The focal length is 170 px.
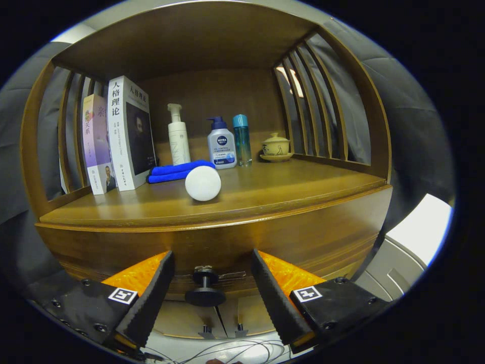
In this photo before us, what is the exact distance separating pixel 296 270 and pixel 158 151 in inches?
18.12

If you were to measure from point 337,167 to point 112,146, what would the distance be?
0.417 m

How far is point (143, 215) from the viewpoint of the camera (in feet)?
0.428

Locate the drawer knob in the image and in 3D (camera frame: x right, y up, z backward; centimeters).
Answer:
(204, 292), at (-2.5, -9.8, -9.8)

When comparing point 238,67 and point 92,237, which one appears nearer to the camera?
point 92,237

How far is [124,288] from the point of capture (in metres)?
0.060

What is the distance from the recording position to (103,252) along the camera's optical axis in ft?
0.366

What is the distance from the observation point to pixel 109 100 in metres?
0.194

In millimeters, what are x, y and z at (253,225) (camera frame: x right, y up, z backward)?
(10, -42, -134)

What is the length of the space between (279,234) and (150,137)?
1.294ft

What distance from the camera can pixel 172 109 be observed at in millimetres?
331

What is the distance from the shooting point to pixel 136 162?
0.871 ft

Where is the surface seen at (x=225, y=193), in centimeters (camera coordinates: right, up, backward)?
(-2.0, -1.4, -19.0)

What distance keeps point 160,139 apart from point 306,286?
1.599 ft

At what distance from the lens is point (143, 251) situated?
120mm

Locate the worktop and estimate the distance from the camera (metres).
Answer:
[290, 194], 0.165 metres

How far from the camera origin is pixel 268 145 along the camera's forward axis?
1.328 ft

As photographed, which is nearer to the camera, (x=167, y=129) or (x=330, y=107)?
(x=330, y=107)

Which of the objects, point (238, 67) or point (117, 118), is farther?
point (238, 67)
